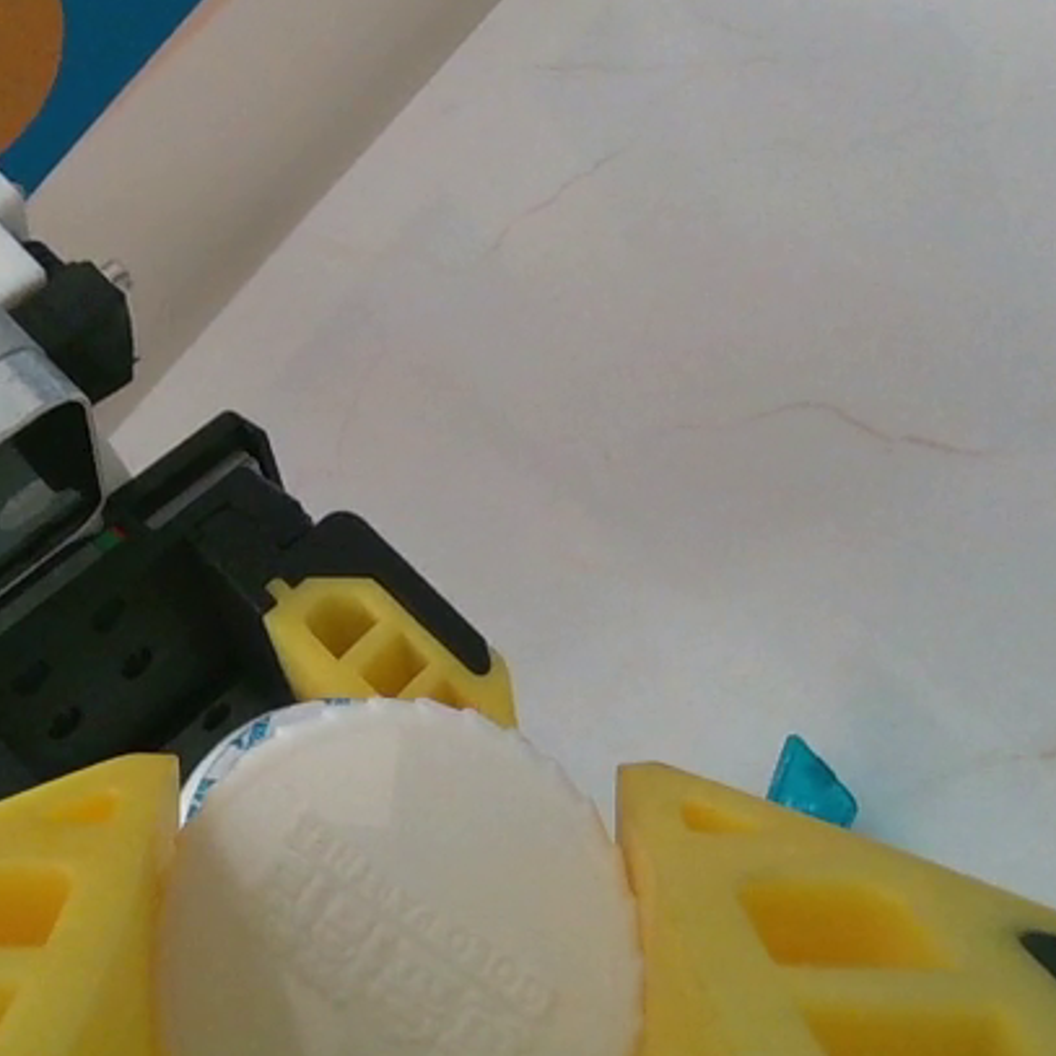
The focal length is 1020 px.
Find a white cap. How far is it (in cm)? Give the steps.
Location: (398, 896)
Edge pixels: (169, 886), (626, 886)
Size in pixels = 626 - 169 = 457 px
Actual size: about 3.5 cm
Distance = focal length * actual size / size in pixels = 1020 * 3.5 / 457 = 7.8 cm
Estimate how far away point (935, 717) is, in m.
0.33
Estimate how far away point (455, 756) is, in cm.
8.2
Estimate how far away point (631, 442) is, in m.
0.45
